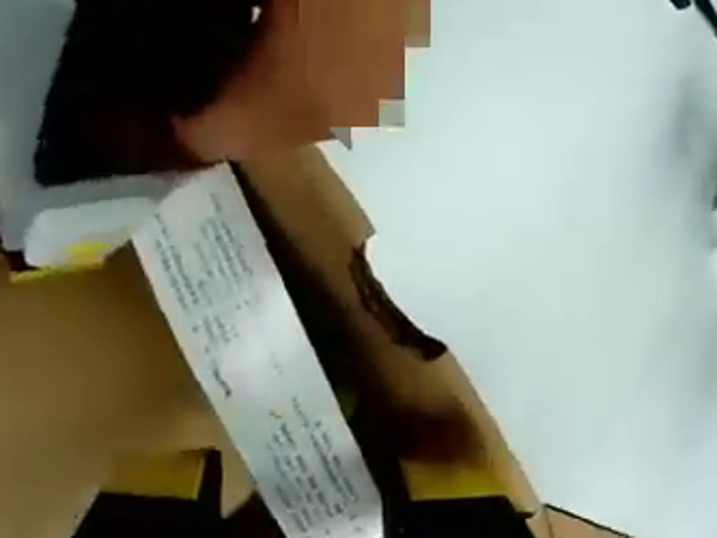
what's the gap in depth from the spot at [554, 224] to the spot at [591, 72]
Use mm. Approx. 36 mm
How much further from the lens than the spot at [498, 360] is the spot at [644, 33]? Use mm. Approx. 124 mm
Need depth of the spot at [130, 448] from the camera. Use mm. Approx. 142 mm
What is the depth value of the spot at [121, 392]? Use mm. Approx. 143 mm
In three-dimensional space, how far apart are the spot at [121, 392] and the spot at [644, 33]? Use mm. Approx. 508 mm
